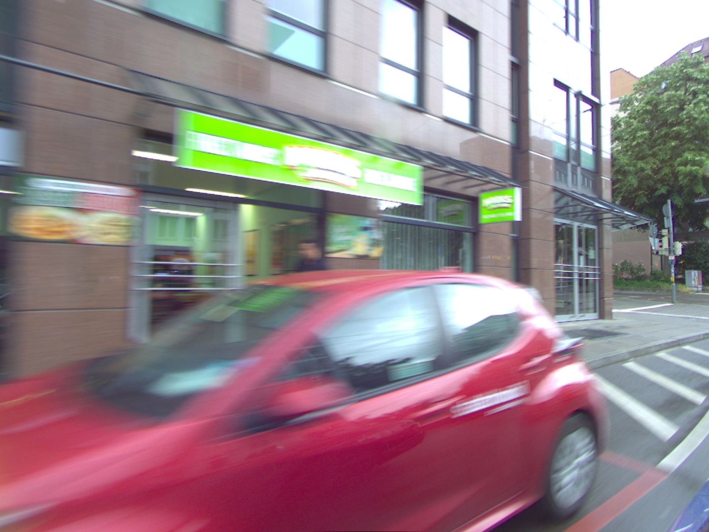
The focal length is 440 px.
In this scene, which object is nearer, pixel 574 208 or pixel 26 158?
pixel 26 158

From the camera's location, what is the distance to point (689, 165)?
25.7 meters

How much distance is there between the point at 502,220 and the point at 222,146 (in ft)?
17.8

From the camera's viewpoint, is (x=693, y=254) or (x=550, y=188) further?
(x=693, y=254)

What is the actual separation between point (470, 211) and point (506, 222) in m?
0.87

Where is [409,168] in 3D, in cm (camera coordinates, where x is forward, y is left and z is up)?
(667, -85, 143)

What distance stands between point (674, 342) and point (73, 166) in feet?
34.1

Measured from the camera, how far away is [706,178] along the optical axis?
25.5m

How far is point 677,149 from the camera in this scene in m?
29.1

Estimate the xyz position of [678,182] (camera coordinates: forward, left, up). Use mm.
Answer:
(28119, -21312, 5287)

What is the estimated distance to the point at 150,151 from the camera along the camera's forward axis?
6.27m

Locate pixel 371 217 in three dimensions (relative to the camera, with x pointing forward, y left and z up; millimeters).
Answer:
(7051, -279, 744)

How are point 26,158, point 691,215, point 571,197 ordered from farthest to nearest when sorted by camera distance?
point 691,215 → point 571,197 → point 26,158

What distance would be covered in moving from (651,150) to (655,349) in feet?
88.2

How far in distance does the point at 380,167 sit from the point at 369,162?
208 millimetres

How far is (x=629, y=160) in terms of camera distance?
29.2 m

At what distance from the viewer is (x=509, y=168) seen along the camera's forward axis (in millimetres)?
9217

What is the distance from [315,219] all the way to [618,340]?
19.9 ft

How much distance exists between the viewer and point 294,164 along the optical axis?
552 centimetres

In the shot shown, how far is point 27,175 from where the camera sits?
447 centimetres

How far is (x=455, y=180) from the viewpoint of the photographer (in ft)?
26.1

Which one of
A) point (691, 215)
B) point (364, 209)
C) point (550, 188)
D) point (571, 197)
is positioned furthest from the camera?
point (691, 215)

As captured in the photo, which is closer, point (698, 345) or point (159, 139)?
point (159, 139)
